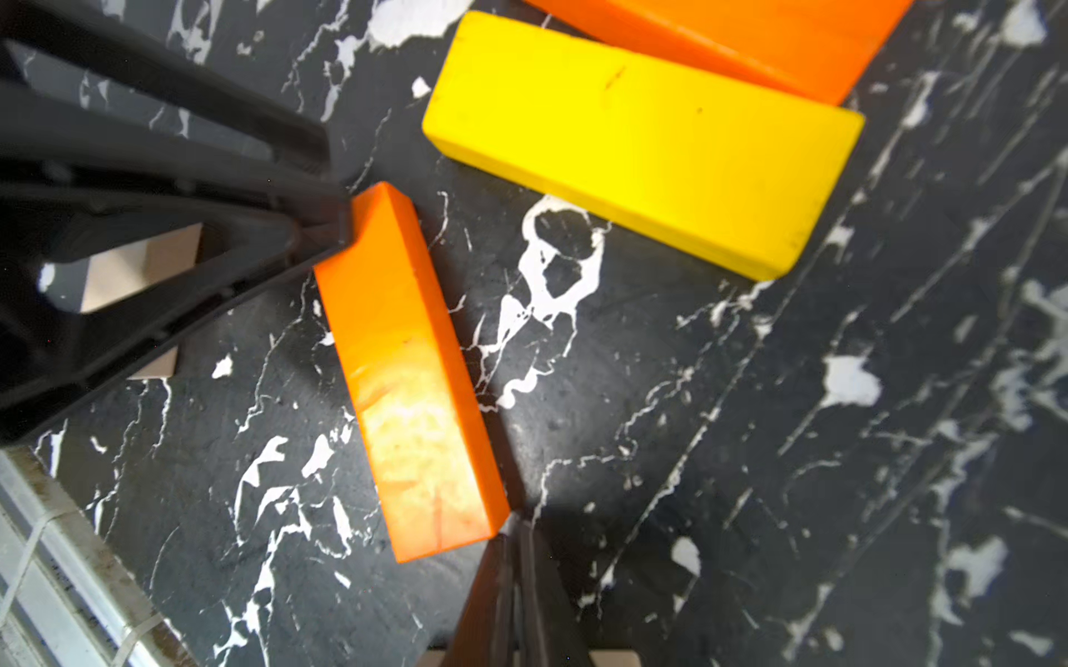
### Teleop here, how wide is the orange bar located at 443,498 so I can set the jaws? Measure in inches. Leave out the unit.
1.2

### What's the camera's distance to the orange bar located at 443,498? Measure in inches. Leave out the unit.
3.6

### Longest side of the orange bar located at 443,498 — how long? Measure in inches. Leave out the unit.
3.4

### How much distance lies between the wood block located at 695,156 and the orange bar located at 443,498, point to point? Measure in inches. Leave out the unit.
3.6

